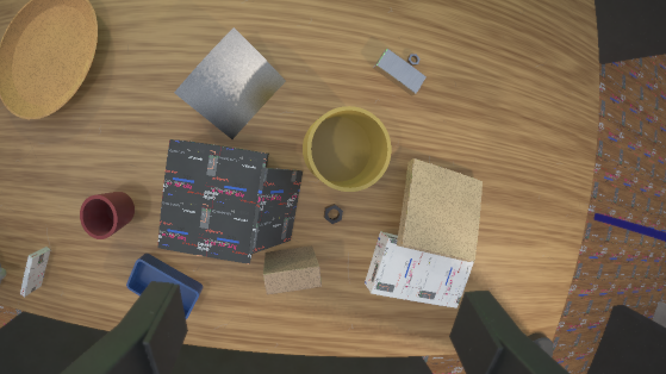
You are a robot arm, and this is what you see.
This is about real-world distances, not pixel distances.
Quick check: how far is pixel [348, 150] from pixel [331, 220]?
3.2 inches
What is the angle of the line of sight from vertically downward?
11 deg
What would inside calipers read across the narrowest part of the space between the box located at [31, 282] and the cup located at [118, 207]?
4.1 inches
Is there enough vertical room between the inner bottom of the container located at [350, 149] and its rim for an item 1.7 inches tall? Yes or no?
Yes
